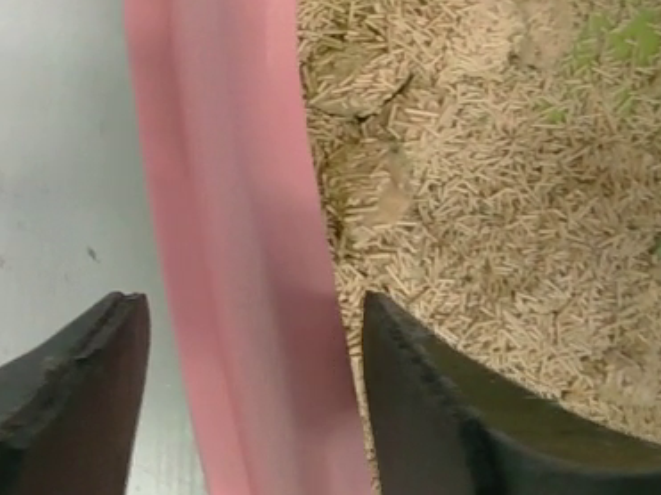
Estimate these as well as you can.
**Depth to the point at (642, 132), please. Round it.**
Roughly 12 inches.

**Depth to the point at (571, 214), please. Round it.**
Roughly 11 inches.

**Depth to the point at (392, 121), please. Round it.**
Roughly 10 inches.

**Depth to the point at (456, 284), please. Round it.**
Roughly 10 inches.

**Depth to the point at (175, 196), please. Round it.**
Roughly 7 inches.

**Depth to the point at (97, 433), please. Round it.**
Roughly 4 inches.

